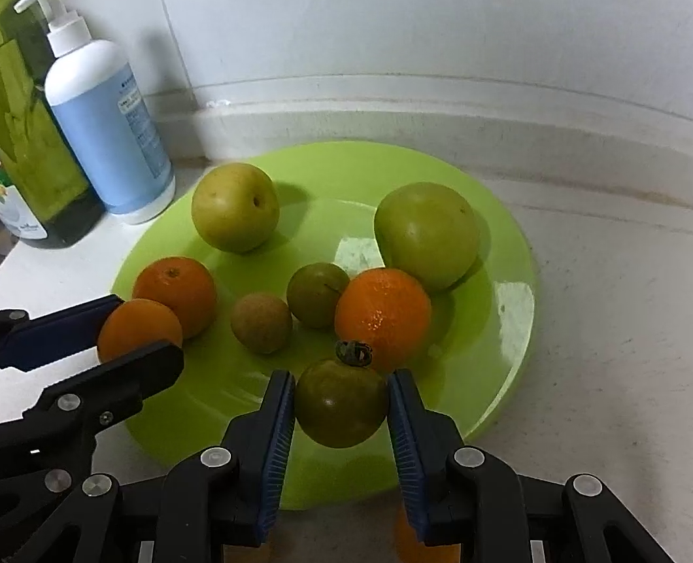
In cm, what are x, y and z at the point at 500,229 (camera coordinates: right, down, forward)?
(7.8, -2.6, 19.3)

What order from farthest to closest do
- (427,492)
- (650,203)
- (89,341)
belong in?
(650,203) > (89,341) > (427,492)

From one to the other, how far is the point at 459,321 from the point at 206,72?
0.246 metres

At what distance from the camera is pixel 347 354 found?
0.393 feet

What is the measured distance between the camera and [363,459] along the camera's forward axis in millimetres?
136

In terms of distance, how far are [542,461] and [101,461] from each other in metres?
0.201

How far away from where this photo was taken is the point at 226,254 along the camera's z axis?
22.6cm

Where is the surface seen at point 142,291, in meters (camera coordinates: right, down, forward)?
(-0.094, 0.005, 0.170)

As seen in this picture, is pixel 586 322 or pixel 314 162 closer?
pixel 586 322

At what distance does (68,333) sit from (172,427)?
58 millimetres

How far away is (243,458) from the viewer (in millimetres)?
80

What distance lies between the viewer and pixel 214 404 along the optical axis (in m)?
0.164

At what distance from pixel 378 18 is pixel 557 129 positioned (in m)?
0.129

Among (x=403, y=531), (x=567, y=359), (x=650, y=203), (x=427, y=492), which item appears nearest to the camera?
(x=427, y=492)

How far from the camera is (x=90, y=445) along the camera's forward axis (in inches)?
3.41

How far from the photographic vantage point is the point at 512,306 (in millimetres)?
165

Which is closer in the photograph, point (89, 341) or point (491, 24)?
point (89, 341)

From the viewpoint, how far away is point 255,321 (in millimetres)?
168

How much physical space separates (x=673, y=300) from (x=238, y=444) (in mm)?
229

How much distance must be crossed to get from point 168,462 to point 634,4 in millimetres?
328

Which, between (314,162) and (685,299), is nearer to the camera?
(685,299)

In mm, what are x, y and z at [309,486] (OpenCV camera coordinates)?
(-13, 73, 129)

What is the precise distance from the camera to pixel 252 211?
0.650ft
